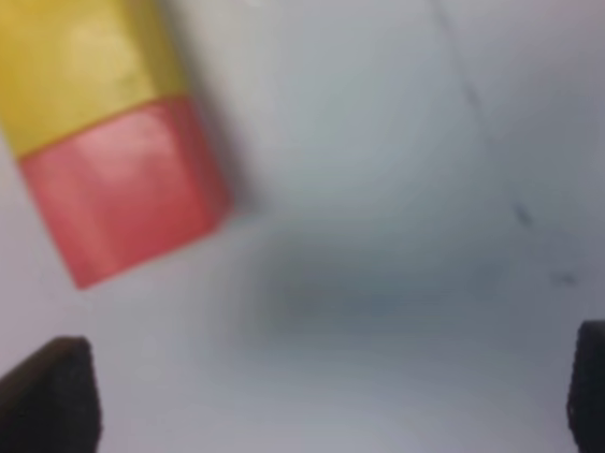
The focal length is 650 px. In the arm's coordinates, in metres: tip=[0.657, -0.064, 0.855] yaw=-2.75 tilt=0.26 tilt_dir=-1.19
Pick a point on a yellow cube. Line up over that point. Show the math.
Yellow cube: pixel (70, 47)
Going straight down, the gripper lands at: (304, 265)
Offset right in the picture ~ -0.059 m
Offset up in the picture ~ 0.059 m
Picture right, in the arm's axes = (cos(yaw), sin(yaw)) = (cos(-2.75), sin(-2.75)) = (-0.924, -0.382)
Picture up, in the arm's axes = (-sin(yaw), cos(yaw)) = (0.382, -0.924)
Move = offset right * picture right + offset up * picture up = -0.059 * (-0.924, -0.382) + 0.059 * (0.382, -0.924) = (0.077, -0.032) m
Goal = tip + move = (0.657, -0.064) + (0.077, -0.032) = (0.734, -0.096) m
Distance to move = sqrt(0.077**2 + (-0.032)**2) = 0.083 m
Lined up before the move (within 0.02 m)? 0.083 >= 0.02, so no
